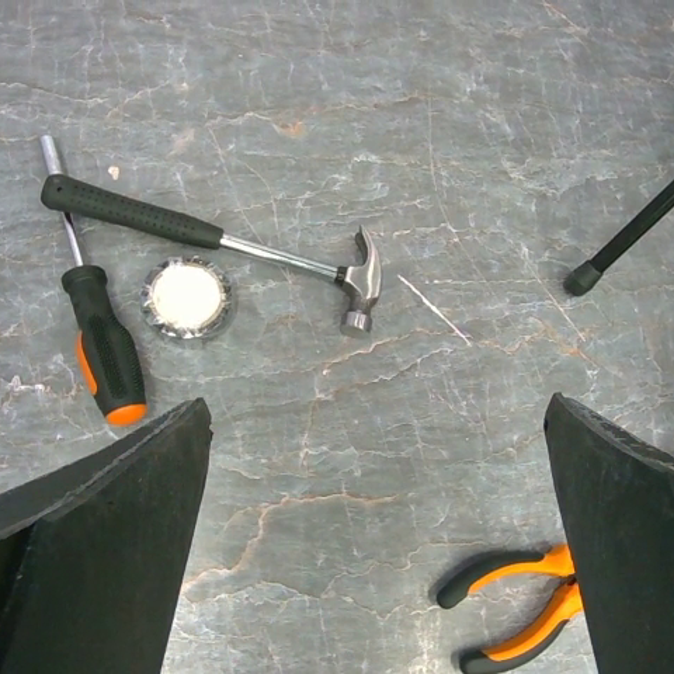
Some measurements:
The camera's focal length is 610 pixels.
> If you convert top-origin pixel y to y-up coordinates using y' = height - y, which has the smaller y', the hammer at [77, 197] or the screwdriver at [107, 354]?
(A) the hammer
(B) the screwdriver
(B) the screwdriver
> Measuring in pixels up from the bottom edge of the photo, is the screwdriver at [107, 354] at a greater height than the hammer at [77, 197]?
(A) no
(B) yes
(A) no
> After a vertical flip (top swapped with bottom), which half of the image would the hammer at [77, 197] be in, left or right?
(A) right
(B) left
(B) left
